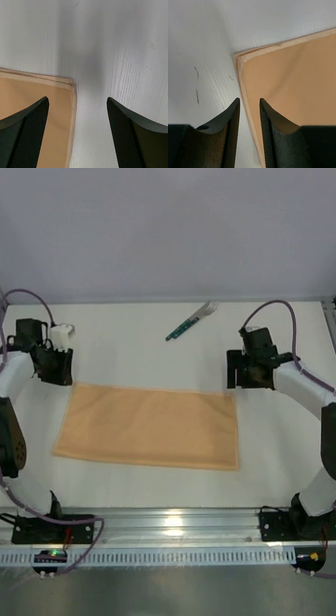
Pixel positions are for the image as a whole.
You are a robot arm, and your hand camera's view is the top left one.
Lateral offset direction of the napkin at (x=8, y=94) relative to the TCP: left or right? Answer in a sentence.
In this image, the napkin at (x=8, y=94) sits on the gripper's left.
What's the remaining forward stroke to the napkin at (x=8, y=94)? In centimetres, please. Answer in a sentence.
In the pointing direction, the distance still to close between the jaws and the napkin at (x=8, y=94) is 4.8 centimetres.
